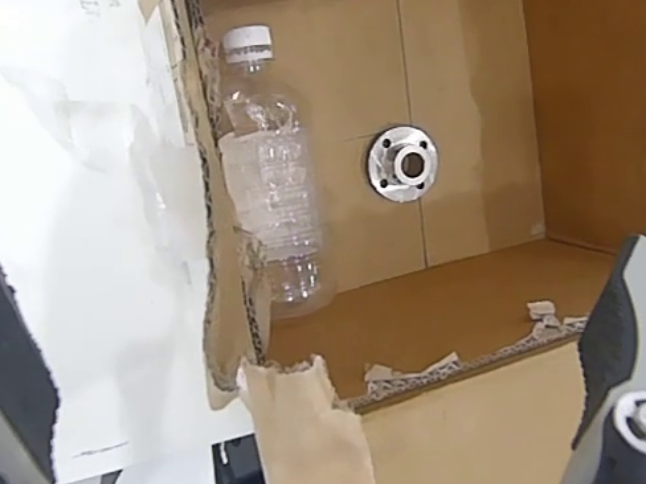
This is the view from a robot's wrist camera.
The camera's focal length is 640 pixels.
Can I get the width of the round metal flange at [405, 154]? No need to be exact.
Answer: 2 in
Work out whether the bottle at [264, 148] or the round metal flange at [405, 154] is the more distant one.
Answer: the round metal flange
